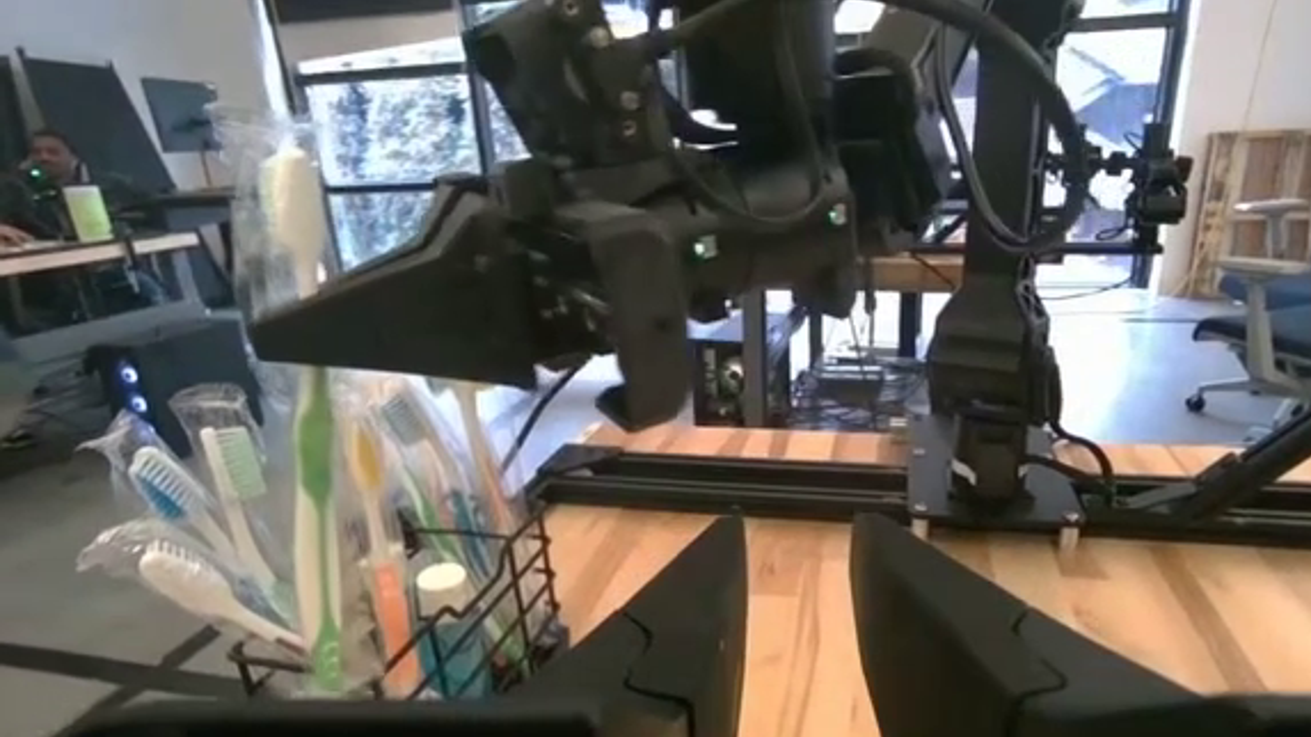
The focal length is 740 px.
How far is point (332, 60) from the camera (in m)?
4.662
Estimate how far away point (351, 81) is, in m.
4.688
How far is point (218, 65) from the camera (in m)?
4.335
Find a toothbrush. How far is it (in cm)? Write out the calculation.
Pixel: (179, 500)
Edge pixels: (136, 455), (231, 550)
Size in the image = sqrt((231 - 136)**2 + (550 - 455)**2) = 134 px
True size ~ 4.9 cm
Distance from the camera = focal length * true size / size in the image = 740 * 4.9 / 134 = 27.1 cm
